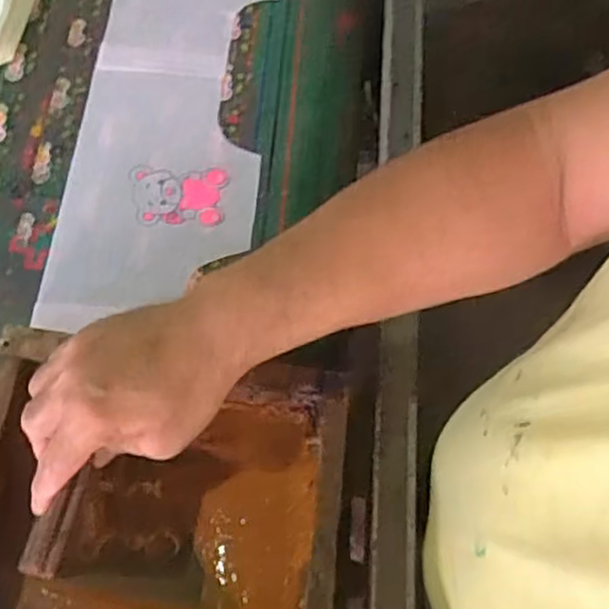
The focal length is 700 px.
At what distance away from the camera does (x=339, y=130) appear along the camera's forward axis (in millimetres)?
674

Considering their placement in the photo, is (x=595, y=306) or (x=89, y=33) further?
(x=89, y=33)

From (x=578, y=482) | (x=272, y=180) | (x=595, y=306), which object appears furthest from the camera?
(x=272, y=180)

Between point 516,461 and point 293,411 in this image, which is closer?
point 516,461

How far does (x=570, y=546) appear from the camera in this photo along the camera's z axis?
341mm

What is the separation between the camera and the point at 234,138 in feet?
2.15

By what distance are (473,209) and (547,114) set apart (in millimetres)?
69

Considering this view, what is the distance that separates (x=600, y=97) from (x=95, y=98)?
1.456 ft

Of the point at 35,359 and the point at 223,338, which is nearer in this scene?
the point at 223,338

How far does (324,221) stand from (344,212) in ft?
0.04

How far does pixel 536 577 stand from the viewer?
0.36 m

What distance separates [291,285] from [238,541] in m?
0.21

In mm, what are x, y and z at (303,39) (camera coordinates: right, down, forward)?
(-4, -262, 704)

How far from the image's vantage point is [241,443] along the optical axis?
1.704 feet

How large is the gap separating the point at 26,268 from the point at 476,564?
42.1 cm

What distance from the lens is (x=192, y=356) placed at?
1.303 ft

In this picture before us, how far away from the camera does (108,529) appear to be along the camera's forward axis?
0.50m

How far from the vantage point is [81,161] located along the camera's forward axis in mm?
616

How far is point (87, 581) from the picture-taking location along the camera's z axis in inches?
18.91

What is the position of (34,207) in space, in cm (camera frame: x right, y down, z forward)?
(-23.9, -8.5, 60.1)

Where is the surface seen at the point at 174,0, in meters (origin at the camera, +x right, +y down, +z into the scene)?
(-0.136, -0.314, 0.724)

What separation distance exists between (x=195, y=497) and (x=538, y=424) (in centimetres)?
25.5

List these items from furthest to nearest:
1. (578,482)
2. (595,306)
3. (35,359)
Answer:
(35,359) → (595,306) → (578,482)
